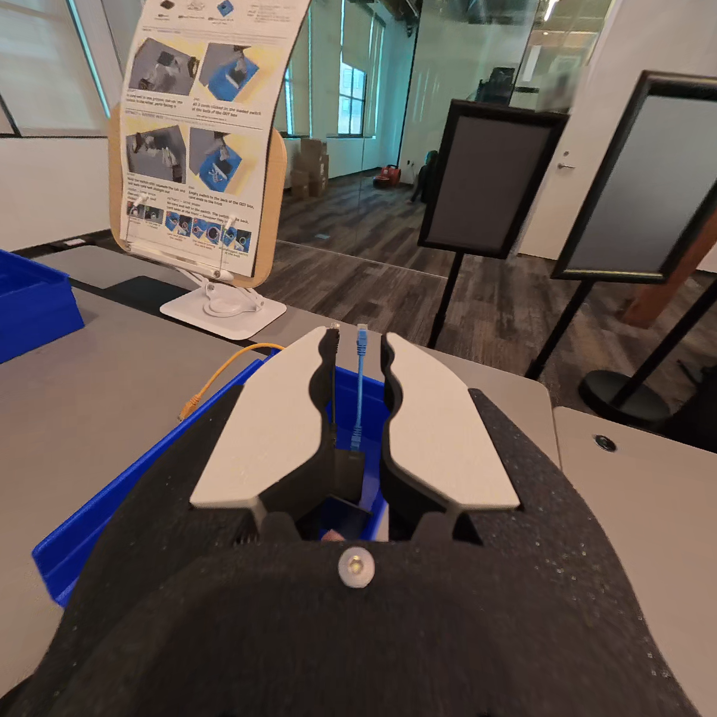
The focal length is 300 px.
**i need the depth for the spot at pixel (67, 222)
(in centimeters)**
around 254.8 centimeters

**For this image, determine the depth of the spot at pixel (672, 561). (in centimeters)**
around 36.2 centimeters

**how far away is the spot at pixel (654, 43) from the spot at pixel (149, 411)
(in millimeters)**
around 4224 millimeters

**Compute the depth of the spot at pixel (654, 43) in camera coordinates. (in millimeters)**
around 2413 millimeters

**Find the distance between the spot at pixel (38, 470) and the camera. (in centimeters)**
around 34.9 centimeters

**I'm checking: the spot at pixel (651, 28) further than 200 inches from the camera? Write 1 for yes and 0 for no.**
0

